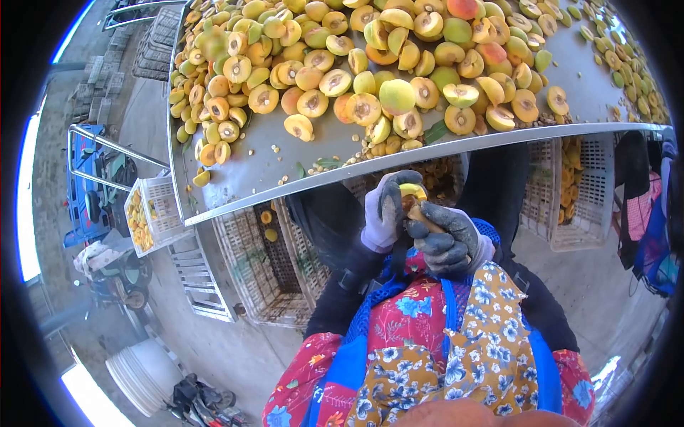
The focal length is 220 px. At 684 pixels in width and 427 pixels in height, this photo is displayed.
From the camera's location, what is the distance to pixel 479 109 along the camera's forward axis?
323 mm

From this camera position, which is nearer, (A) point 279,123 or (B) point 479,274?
(B) point 479,274

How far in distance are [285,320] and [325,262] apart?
46.3cm

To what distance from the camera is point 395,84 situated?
0.986 ft

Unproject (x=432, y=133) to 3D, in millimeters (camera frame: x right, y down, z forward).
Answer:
(153, -148, 377)

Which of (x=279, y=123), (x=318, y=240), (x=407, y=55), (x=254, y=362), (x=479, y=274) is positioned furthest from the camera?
(x=254, y=362)

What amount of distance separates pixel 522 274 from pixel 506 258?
0.045 metres

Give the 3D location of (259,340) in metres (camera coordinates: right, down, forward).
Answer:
(-0.657, 0.915, 1.249)

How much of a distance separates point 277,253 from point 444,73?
0.990m

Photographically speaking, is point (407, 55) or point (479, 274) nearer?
point (479, 274)

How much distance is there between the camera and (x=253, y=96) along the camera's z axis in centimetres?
40.7

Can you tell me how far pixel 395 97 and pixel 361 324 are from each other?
12.89 inches

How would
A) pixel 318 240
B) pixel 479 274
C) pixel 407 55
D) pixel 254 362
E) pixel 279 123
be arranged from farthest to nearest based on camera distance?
1. pixel 254 362
2. pixel 318 240
3. pixel 279 123
4. pixel 407 55
5. pixel 479 274

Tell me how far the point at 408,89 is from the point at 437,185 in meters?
0.450

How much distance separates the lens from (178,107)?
49.1cm

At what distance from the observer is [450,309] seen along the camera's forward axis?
207 mm

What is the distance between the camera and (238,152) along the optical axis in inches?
19.63

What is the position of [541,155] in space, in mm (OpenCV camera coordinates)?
(618, -184, 489)

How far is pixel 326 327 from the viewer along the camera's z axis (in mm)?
333

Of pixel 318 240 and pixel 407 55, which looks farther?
pixel 318 240

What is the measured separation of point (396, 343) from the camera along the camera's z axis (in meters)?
0.226

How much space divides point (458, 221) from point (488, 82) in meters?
0.251

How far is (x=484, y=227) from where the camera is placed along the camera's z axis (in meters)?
0.363
